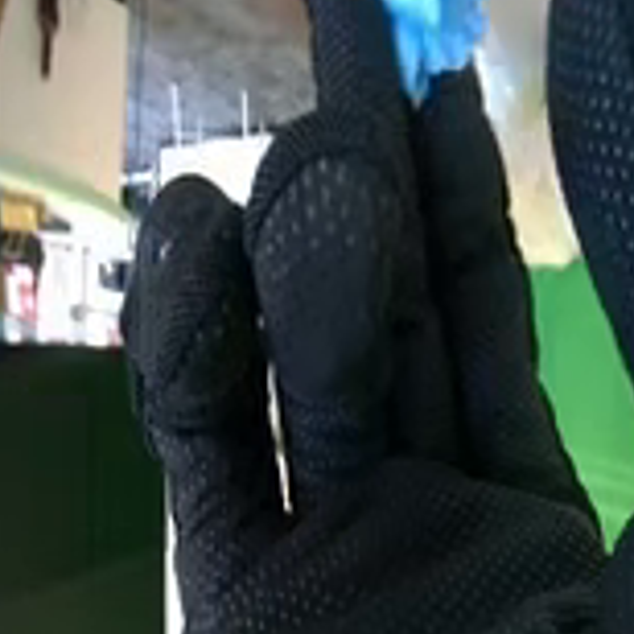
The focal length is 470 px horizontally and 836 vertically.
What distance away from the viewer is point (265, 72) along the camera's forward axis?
8.406ft

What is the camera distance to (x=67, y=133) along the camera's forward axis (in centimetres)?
189.1

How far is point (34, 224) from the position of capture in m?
0.50

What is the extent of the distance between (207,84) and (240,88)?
0.603ft

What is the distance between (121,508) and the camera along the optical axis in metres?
0.62

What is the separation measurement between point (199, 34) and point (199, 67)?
0.762 ft

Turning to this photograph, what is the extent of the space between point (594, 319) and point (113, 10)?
1.97 m

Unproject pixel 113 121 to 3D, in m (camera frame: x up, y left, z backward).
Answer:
(0.460, 0.845, -2.036)

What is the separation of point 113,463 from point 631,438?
2.479ft

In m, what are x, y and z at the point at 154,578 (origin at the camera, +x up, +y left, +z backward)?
(-0.201, 0.219, -0.654)

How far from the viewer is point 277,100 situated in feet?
9.14

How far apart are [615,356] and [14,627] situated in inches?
32.85

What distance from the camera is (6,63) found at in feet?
5.63

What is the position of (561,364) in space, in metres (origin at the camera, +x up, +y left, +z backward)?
(-0.045, -0.414, -0.747)

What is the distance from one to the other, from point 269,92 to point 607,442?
230.1 cm

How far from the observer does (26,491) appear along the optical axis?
1.759 feet

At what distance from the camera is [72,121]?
1.90 metres

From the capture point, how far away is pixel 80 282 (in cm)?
515.5
